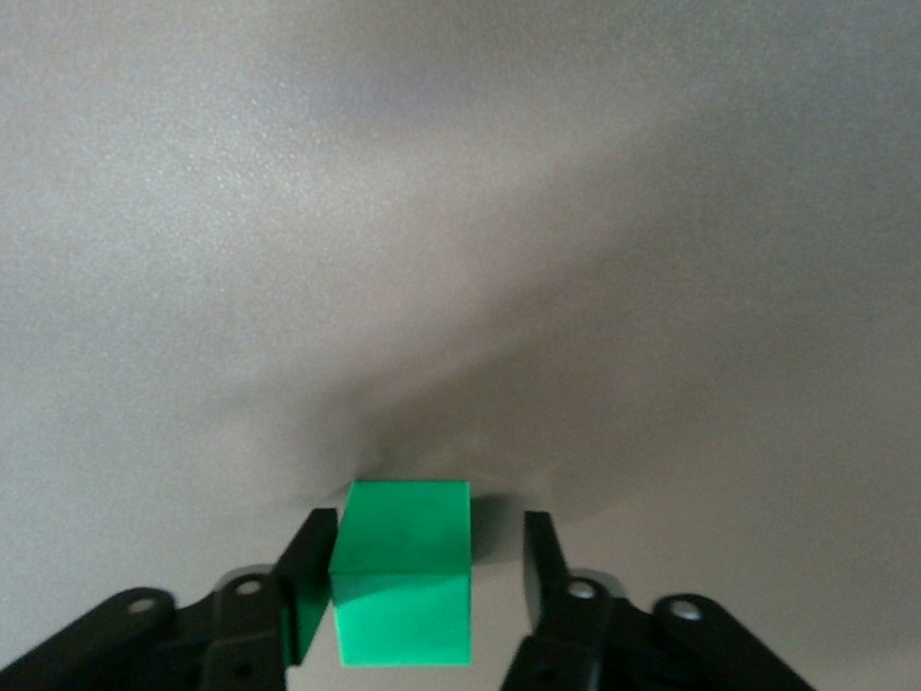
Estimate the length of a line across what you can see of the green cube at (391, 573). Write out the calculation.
Real size ≈ 3.3 cm
Endpoints: (331, 575), (469, 572)
Size in the image = √((469 - 331)² + (575 - 572)²) = 138 px
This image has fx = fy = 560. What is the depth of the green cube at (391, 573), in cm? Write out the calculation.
Distance = focal length · real size / size in the image = 560 · 3.3 / 138 = 13.4 cm
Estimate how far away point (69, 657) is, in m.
0.093
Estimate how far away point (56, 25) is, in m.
0.114
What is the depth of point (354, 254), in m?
0.132
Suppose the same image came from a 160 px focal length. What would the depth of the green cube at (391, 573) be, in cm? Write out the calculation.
Distance = focal length · real size / size in the image = 160 · 3.3 / 138 = 3.8 cm
